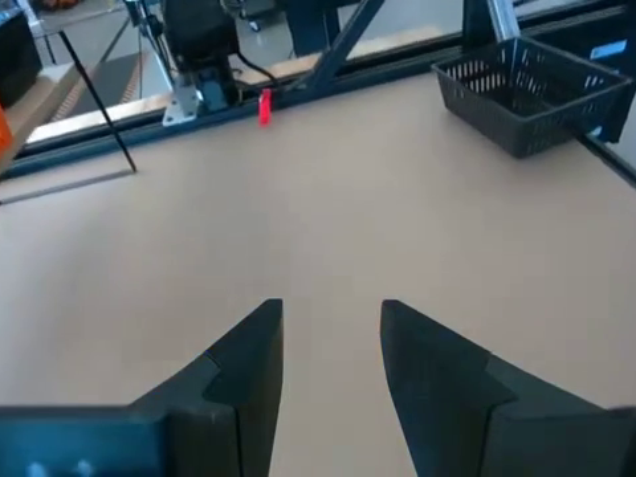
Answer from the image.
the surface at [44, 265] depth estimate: 43.7 centimetres
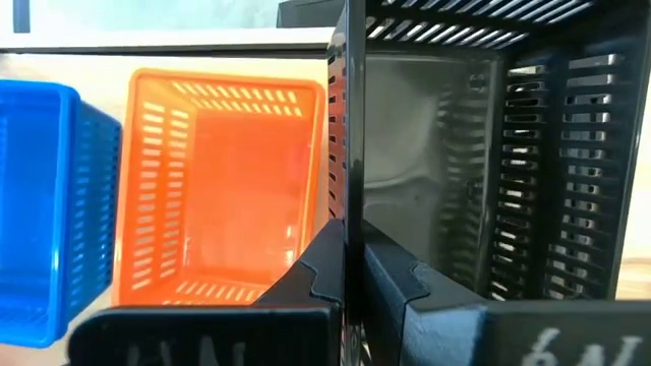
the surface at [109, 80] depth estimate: 34.7 centimetres
